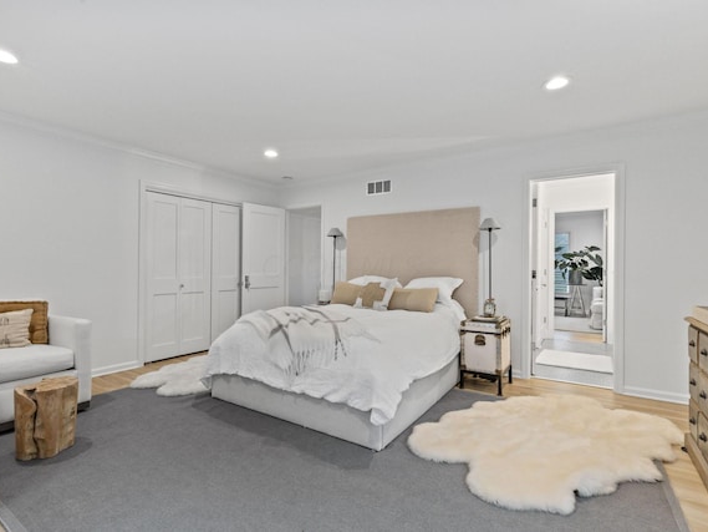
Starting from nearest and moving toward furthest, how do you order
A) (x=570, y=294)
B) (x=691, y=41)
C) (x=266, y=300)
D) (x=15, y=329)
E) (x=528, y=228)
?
(x=691, y=41) < (x=15, y=329) < (x=528, y=228) < (x=266, y=300) < (x=570, y=294)

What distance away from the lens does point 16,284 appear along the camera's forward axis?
3.41m

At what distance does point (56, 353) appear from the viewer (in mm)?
2900

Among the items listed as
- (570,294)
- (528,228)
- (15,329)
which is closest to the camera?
(15,329)

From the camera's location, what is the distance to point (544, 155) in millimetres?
4077

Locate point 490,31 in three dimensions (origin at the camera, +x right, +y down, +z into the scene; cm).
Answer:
(76, -131, 221)

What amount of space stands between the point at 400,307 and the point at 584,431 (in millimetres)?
1853

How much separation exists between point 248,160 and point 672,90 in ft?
13.4

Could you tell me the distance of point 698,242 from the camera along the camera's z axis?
11.2 ft

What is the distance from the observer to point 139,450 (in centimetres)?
240

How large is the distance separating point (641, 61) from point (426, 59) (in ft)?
4.50

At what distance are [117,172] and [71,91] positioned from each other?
1.36 m

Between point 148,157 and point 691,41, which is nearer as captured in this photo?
point 691,41

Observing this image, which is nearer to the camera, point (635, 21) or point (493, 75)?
point (635, 21)

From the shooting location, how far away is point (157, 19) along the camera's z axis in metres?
2.05

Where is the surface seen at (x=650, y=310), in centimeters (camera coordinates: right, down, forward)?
(266, 40, 360)

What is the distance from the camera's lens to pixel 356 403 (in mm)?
2457

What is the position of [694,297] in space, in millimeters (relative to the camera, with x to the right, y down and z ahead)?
(2906, 266, 3436)

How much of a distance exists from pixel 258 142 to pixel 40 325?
102 inches

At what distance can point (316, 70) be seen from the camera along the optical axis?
261cm

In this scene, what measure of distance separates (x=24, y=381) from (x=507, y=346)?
4.02 m

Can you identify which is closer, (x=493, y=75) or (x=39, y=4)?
(x=39, y=4)

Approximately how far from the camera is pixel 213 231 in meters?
5.27
